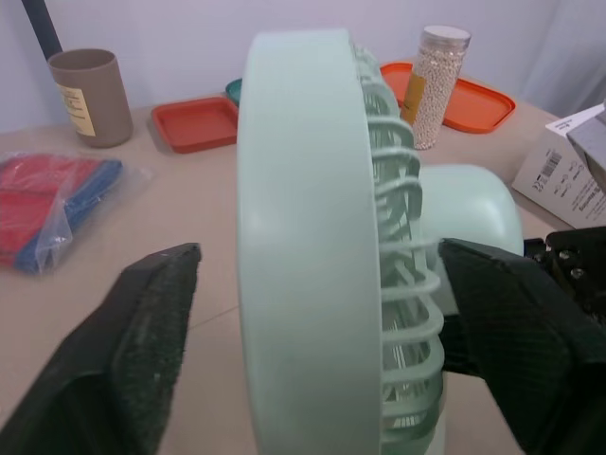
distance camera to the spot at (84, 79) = 40.0 cm
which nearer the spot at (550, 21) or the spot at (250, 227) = The spot at (250, 227)
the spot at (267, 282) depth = 6.7 cm
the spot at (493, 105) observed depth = 63.2 cm
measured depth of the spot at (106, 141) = 45.3 cm
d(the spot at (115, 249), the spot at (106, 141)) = 17.7 cm
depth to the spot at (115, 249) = 34.6 cm
